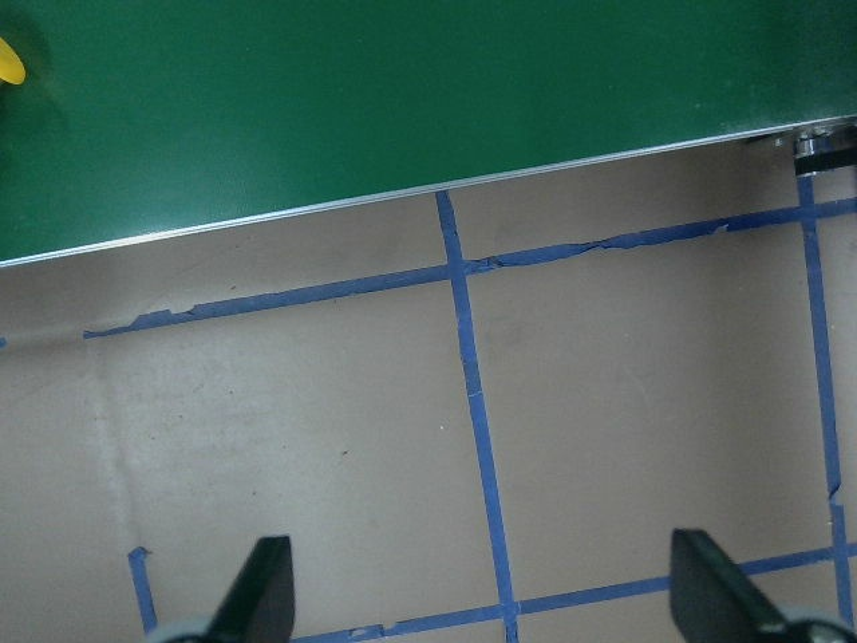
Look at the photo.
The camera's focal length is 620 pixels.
Input: camera to the yellow cap distance pls
Report lengths in millimetres. Use a full sentence.
Output: The depth at the yellow cap is 325mm.
Input: How much do the fingers need to go left or right to get in line with the yellow cap? Report lengths in millimetres. Use a full sentence.
Output: The TCP must translate sideways to align with the yellow cap, by 232mm to the left.
Input: For pointing straight at the yellow cap, is the needed shift up or down in the camera frame? Use a full sentence.
Output: Aiming the end effector at the yellow cap requires, in the camera image, a move up.
